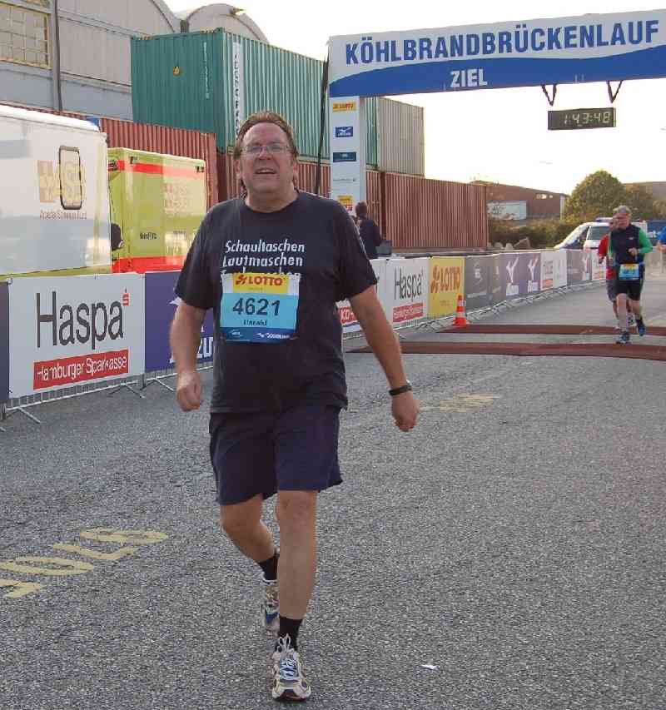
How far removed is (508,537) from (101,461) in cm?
335

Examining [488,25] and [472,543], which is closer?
[472,543]

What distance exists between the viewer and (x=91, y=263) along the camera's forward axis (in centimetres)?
1441

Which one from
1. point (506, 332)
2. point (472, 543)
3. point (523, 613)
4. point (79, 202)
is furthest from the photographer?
point (506, 332)

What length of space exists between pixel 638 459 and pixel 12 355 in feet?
16.9

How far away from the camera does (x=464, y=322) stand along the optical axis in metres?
20.4

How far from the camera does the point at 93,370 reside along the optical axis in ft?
36.6

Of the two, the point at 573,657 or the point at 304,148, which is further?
the point at 304,148

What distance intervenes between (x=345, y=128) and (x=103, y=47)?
24.9 m

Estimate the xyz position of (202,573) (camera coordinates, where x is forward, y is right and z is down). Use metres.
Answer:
(5.32, -0.58, 0.96)

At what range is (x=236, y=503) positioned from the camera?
406cm

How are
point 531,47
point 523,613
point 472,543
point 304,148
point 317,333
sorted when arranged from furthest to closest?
point 304,148, point 531,47, point 472,543, point 523,613, point 317,333

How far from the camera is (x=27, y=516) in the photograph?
654 cm

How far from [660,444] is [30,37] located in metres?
40.6

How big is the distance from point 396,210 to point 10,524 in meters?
38.2

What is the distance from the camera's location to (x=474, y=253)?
50562mm

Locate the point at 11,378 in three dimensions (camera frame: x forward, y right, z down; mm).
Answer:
(10039, -2684, 194)

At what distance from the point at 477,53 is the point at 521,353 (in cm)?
1257

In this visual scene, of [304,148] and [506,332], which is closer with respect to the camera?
[506,332]

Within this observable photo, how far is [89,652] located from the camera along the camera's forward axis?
4.28 meters

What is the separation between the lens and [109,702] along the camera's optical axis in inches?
150

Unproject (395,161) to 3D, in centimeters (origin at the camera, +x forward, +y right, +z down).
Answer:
(4894, 252, -785)

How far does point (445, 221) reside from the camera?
49188mm
